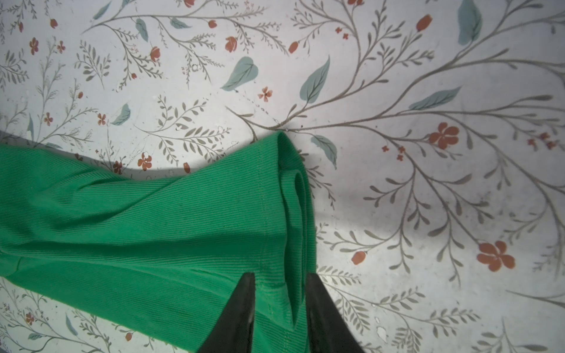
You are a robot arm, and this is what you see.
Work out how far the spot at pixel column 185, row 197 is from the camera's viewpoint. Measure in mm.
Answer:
169 mm from the camera.
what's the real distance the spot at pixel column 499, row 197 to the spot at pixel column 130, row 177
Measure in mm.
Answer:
That's roughly 293 mm.
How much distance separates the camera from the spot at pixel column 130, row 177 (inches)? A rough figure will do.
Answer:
I'd say 8 in.
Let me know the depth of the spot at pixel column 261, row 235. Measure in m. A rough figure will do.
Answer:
Its depth is about 0.15 m.
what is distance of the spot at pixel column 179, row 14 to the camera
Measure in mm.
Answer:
I'd estimate 169 mm.
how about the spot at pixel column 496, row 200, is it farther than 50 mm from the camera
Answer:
Yes
